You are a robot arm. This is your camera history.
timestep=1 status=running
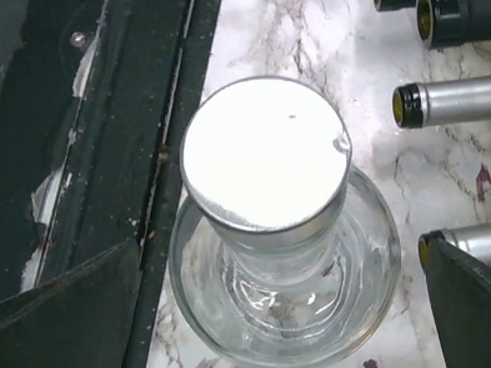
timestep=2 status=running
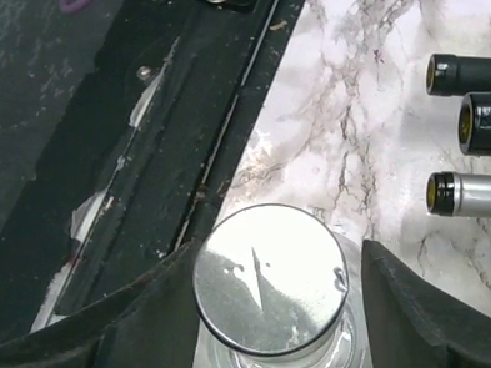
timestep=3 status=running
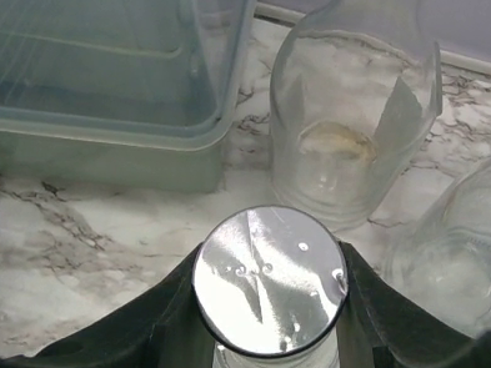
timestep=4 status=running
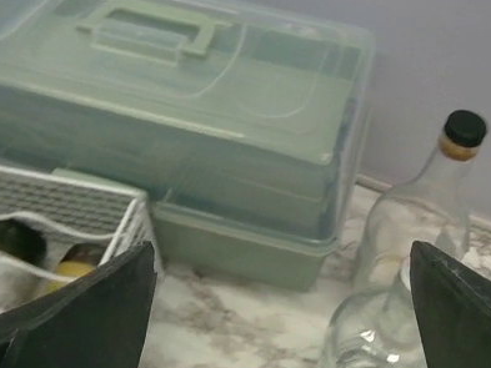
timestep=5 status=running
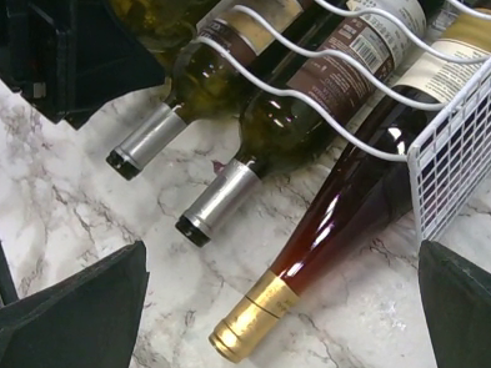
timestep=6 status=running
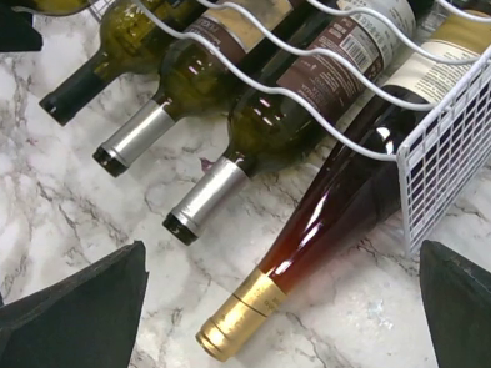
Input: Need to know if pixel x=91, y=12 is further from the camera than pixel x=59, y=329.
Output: yes
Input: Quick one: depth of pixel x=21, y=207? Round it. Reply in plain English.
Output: About 19 inches from the camera.
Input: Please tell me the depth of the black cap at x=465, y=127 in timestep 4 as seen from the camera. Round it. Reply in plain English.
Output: 13 inches from the camera.
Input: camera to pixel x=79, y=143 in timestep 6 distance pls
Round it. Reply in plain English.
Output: 20 inches or so.
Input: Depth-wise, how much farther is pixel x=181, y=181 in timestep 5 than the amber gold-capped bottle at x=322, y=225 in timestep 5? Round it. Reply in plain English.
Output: 5 inches, approximately.
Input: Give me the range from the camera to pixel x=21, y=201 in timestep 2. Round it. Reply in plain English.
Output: About 15 inches from the camera.
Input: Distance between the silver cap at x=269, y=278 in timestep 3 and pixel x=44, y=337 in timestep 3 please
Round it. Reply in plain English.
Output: ~11 inches
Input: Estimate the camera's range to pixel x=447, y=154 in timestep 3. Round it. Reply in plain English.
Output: Close to 15 inches.
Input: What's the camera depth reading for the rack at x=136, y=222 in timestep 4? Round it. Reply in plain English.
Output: Close to 17 inches.
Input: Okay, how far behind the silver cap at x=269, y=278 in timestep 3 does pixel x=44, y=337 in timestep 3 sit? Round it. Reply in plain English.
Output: 9 inches behind.
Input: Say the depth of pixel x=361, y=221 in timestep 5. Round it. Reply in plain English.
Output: 13 inches from the camera.
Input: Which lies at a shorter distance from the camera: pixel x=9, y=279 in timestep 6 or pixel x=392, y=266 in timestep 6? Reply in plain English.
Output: The closer one is pixel x=392, y=266 in timestep 6.
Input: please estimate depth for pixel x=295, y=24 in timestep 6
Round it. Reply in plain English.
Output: The depth is 17 inches.
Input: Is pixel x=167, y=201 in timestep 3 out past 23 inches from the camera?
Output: no
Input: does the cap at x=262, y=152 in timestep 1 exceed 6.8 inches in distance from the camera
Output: no
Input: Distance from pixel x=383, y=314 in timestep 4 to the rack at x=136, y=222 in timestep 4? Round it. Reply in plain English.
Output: 9 inches
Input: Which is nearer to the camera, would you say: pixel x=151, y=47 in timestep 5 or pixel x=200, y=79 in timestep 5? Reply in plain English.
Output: Pixel x=151, y=47 in timestep 5 is nearer.
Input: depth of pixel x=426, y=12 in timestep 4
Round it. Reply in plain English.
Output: About 18 inches.
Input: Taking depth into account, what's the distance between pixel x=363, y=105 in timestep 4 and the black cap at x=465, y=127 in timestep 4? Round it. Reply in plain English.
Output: Looks like 5 inches.
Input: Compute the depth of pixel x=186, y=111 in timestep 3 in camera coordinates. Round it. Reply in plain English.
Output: The depth is 10 inches.
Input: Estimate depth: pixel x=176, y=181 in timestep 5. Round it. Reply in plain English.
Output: Looks like 18 inches.
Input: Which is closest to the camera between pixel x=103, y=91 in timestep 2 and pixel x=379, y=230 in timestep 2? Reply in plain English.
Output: Pixel x=379, y=230 in timestep 2 is in front.
